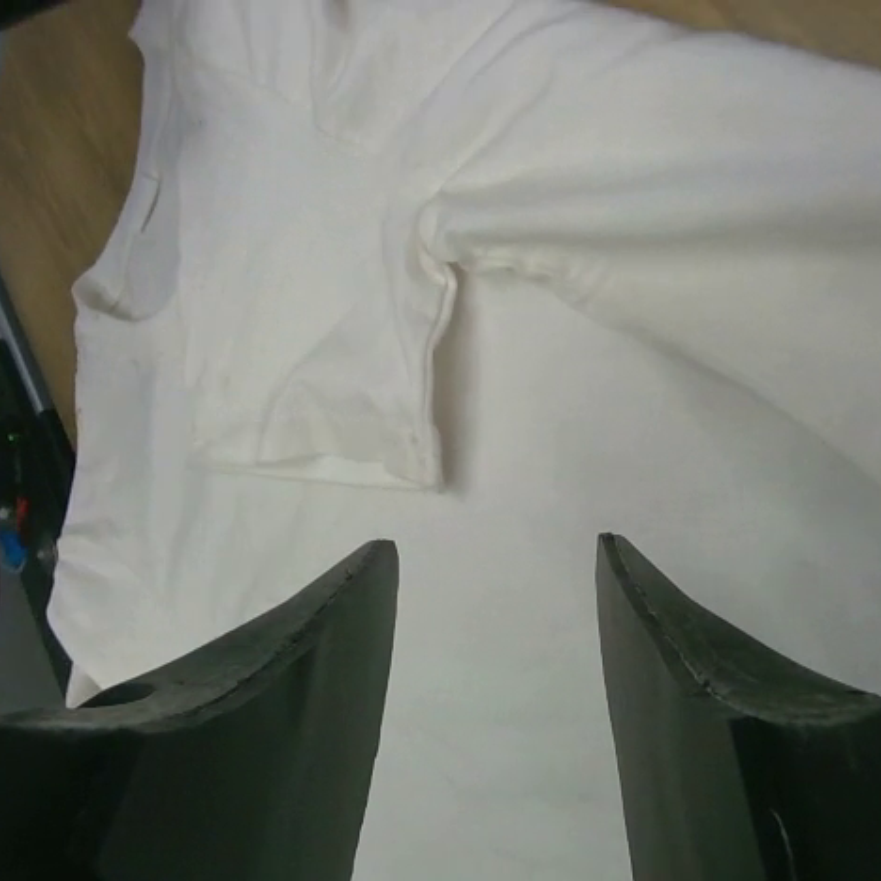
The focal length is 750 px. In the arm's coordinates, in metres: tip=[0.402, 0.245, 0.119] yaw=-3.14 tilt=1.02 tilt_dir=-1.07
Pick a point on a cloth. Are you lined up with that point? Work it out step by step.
Cloth: pixel (808, 224)
Where the gripper would land if lowered straight down: (688, 515)
Offset right in the image ≈ 0.038 m
Offset up in the image ≈ 0.075 m
Image right, in the arm's axes = (cos(yaw), sin(yaw)) = (cos(-3.14), sin(-3.14)) = (-1.000, -0.002)
Image up, in the arm's axes = (-sin(yaw), cos(yaw)) = (0.002, -1.000)
Move = offset right · image right + offset up · image up = 0.038 · (-1.000, -0.002) + 0.075 · (0.002, -1.000) = (-0.038, -0.075) m
Goal = tip + move = (0.402, 0.245) + (-0.038, -0.075) = (0.364, 0.170) m
Length of the move = √((-0.038)² + (-0.075)²) = 0.084 m
Lined up (within 0.02 m)? 0.084 ≥ 0.02, so no
